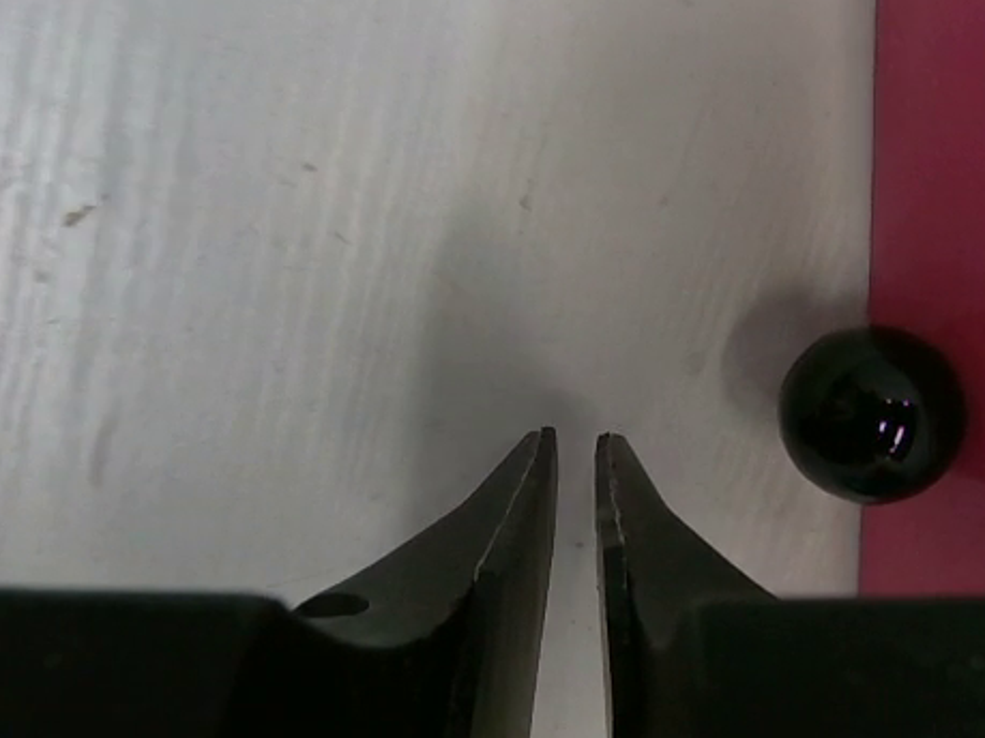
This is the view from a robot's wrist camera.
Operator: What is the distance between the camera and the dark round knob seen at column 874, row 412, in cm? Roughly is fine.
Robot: The dark round knob seen at column 874, row 412 sits about 13 cm away.
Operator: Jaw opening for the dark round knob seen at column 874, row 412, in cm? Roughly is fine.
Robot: Probably around 3 cm.
